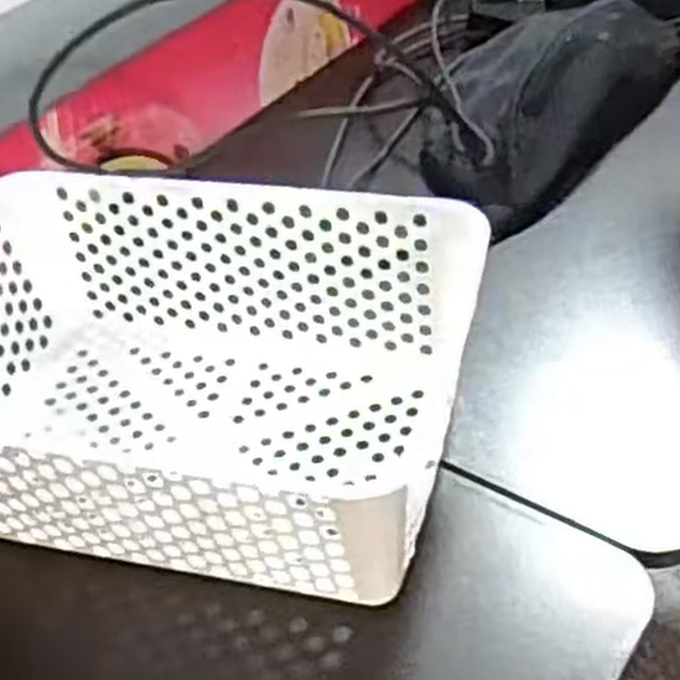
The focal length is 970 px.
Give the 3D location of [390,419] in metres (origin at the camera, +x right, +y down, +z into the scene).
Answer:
(0.030, 0.047, 0.568)

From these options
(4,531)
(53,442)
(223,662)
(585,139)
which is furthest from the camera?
(585,139)

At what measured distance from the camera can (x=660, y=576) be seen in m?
1.290

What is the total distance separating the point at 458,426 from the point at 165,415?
180 millimetres

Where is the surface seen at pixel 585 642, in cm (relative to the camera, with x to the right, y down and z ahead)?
(11.7, 14.4, 45.5)

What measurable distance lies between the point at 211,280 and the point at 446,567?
0.778ft

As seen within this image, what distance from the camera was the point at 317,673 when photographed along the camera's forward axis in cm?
45.7

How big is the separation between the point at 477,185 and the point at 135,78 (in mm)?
273

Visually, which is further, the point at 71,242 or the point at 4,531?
the point at 71,242

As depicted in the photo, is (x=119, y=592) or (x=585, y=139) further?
(x=585, y=139)

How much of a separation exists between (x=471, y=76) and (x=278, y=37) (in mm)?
181

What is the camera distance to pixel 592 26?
76.3cm

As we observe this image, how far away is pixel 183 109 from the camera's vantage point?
80.0 cm

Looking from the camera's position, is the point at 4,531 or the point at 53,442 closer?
the point at 4,531

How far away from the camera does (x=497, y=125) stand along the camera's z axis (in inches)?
28.18

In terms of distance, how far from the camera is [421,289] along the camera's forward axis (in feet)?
1.861

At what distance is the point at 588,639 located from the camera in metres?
0.455

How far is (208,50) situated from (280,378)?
0.323 metres

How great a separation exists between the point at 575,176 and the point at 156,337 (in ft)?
1.098

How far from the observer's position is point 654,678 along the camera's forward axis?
3.938ft

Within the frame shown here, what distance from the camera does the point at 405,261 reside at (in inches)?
22.08

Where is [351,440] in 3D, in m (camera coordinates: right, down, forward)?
(0.007, 0.058, 0.560)

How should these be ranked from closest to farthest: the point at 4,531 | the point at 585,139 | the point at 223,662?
the point at 223,662 → the point at 4,531 → the point at 585,139
